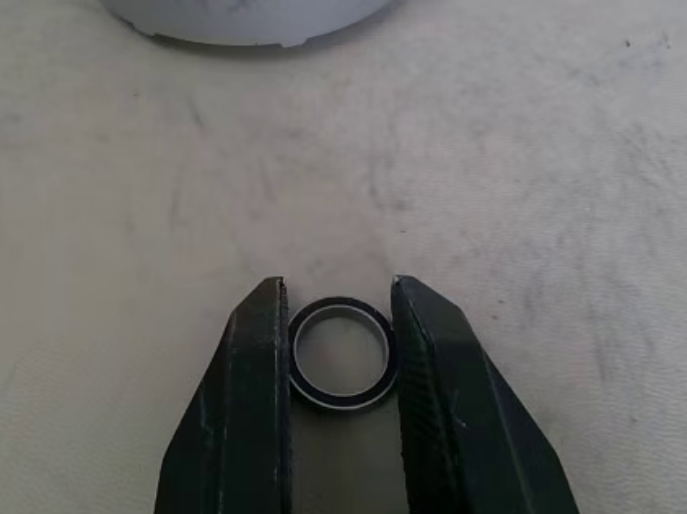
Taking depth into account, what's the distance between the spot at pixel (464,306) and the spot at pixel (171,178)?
roughly 6 cm

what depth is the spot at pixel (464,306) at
roughly 11 cm

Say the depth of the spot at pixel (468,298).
roughly 12 cm

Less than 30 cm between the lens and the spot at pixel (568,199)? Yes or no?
yes

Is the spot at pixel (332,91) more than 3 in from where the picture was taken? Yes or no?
yes

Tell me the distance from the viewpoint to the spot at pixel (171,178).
roughly 12 cm

